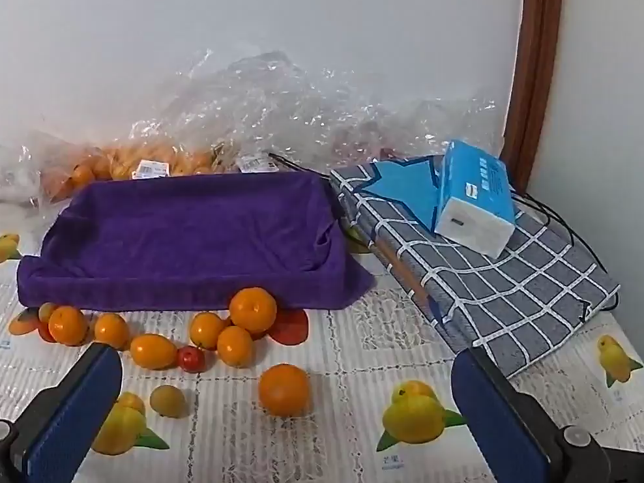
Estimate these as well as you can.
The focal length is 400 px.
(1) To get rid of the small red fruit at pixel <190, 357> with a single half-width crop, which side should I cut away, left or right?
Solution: Left
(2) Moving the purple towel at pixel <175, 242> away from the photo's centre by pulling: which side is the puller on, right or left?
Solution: Left
